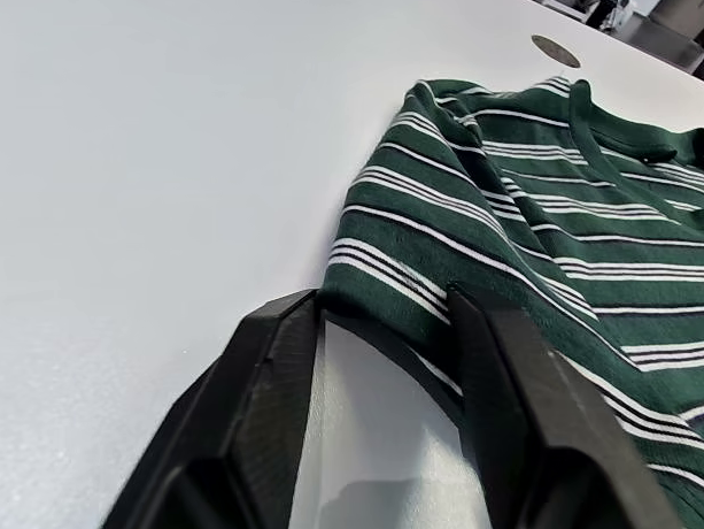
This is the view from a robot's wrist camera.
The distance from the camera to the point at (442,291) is 10 cm.
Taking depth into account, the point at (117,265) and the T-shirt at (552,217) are 18 cm apart.
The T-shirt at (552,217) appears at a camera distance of 17 cm.
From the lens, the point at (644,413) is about 10 cm away.
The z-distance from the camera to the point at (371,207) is 12 cm.
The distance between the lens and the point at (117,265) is 10 cm.
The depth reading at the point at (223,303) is 10 cm.
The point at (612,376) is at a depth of 10 cm.
